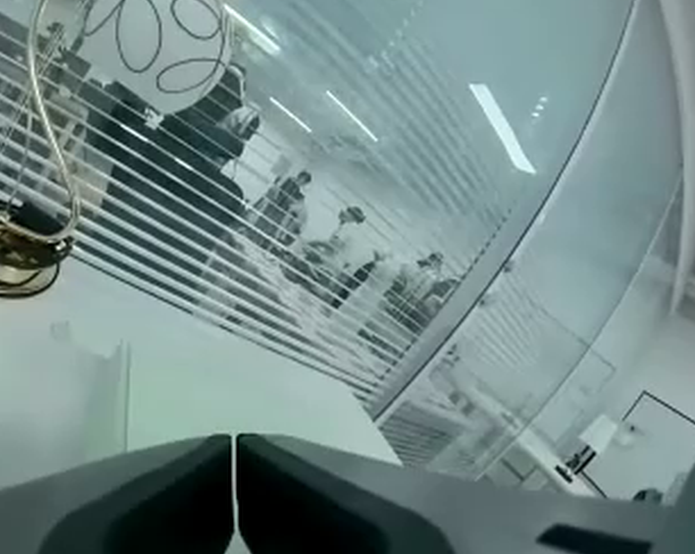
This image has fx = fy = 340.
Find the distance between pixel (96, 275) and the camera.
[1] 21.3 cm [2] 52.2 cm [3] 33.3 cm [4] 81.8 cm
Answer:
[3]
Estimate depth: pixel (434, 366).
[1] 25.4 cm [2] 83.0 cm [3] 14.0 cm [4] 45.9 cm
Answer:
[2]
distance from camera to pixel (91, 298)?
[1] 29.5 cm [2] 19.6 cm
Answer:
[1]
What's the camera depth reading for pixel (248, 387)?
[1] 39.7 cm [2] 26.5 cm
Answer:
[1]
Estimate the distance from the camera to pixel (232, 157).
[1] 77.3 cm [2] 42.1 cm [3] 12.5 cm [4] 22.9 cm
Answer:
[2]
What distance is pixel (225, 303) from the camera at?
[1] 49.6 cm [2] 101.1 cm
Answer:
[1]
Report the depth value at pixel (137, 155).
[1] 151.0 cm [2] 314.2 cm [3] 72.5 cm [4] 34.9 cm
Answer:
[4]
